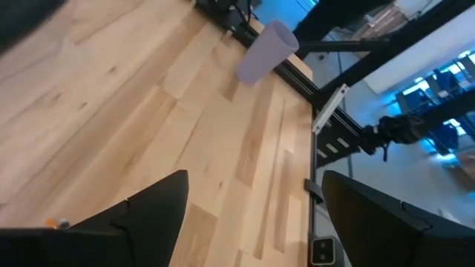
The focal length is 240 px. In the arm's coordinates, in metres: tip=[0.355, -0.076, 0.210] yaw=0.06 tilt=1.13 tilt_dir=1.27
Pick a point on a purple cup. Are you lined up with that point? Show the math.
Purple cup: at (274, 45)
Going straight down, the gripper lands at: (124, 258)
Error right in the image ≈ 0.141 m
Error up in the image ≈ 0.369 m
Image right, in the arm's axes = (cos(yaw), sin(yaw)) = (cos(0.06), sin(0.06)) = (0.998, 0.060)
Image up, in the arm's axes = (-sin(yaw), cos(yaw)) = (-0.060, 0.998)
Move = error right × image right + error up × image up = 0.141 × (0.998, 0.060) + 0.369 × (-0.060, 0.998) = (0.119, 0.377) m
Target = tip + move = (0.355, -0.076) + (0.119, 0.377) = (0.474, 0.301) m
Length of the move = √(0.119² + 0.377²) = 0.395 m
Lined up (within 0.02 m)? 0.395 ≥ 0.02, so no
